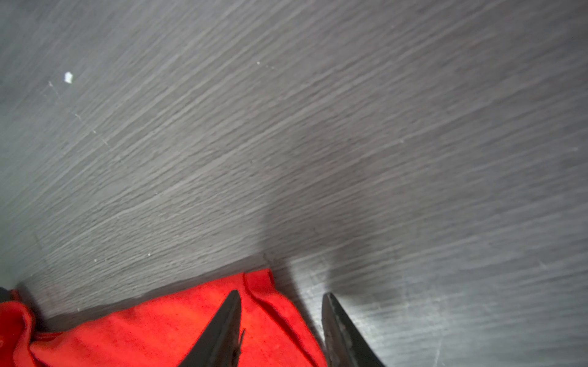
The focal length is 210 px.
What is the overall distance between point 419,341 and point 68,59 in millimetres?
256

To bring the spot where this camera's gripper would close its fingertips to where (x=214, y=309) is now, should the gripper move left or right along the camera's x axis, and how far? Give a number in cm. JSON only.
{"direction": "left", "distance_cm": 3.8}

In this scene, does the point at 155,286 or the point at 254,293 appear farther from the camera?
the point at 155,286

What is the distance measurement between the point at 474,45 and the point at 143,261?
19.9 cm

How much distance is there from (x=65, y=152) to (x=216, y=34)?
0.457ft

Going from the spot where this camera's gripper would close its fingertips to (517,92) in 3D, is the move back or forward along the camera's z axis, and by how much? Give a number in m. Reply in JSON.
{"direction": "back", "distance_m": 0.020}

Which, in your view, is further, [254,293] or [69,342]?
[69,342]

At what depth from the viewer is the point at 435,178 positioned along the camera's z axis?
0.275 ft

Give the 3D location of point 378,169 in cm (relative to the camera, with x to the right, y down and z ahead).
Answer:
(4.2, -0.6, 9.0)

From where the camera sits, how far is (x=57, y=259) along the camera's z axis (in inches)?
6.50

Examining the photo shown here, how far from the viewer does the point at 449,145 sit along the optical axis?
3.20 inches

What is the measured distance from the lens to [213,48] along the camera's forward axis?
0.349ft

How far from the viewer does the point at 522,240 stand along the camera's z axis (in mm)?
78

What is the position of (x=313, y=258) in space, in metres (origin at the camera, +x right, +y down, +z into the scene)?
(0.015, 0.034, 0.102)

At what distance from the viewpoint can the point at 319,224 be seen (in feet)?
0.327

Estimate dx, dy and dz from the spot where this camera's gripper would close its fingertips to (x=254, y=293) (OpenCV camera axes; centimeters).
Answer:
(-1.4, 0.2, 1.3)

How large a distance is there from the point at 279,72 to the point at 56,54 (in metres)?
0.162

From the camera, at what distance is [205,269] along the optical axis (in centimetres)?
12.3

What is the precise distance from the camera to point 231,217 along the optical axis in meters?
0.114

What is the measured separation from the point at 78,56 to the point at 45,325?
21.5cm

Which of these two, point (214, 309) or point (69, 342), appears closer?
point (214, 309)

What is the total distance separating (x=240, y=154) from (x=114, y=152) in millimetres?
91

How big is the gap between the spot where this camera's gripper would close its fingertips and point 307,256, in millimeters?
23

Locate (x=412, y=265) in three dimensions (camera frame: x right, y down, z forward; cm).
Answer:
(5.7, 3.3, 9.0)

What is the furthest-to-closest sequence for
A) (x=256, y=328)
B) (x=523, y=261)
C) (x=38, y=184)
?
1. (x=38, y=184)
2. (x=256, y=328)
3. (x=523, y=261)

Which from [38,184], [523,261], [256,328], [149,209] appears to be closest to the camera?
[523,261]

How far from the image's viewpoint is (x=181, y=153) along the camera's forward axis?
119 mm
